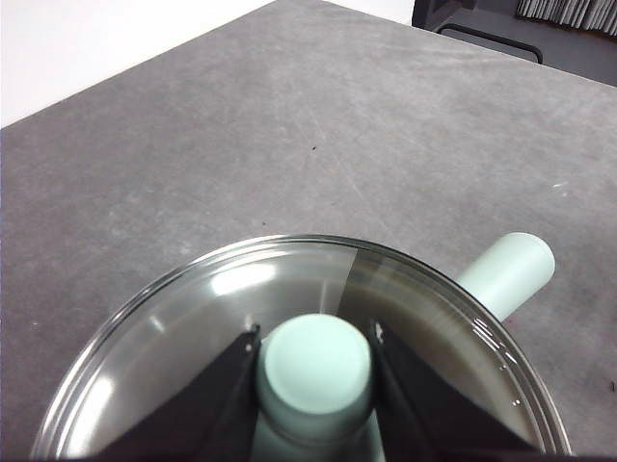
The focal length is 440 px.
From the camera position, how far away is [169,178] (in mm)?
429

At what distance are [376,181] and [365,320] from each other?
28.8 centimetres

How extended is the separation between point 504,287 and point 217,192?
28.3cm

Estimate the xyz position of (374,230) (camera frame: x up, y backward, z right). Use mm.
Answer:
(1, -396, 53)

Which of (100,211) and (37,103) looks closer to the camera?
(100,211)

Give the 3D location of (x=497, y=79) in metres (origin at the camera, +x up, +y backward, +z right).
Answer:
(0.209, -0.604, 0.250)

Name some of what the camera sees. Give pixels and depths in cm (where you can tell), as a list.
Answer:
- glass lid (289, 327)
- round green lid knob (316, 366): 9.8 cm

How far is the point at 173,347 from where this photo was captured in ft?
0.54

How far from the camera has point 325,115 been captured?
1.715 feet

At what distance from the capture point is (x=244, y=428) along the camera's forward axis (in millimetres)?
99

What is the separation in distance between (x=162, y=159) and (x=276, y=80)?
20.2 cm

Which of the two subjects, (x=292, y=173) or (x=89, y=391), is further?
(x=292, y=173)

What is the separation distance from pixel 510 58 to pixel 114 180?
22.40 inches

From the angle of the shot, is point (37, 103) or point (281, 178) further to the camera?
point (37, 103)

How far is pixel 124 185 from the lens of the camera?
41.9 cm

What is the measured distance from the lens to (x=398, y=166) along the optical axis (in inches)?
18.17

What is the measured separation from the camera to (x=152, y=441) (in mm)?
72

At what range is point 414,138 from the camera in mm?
499
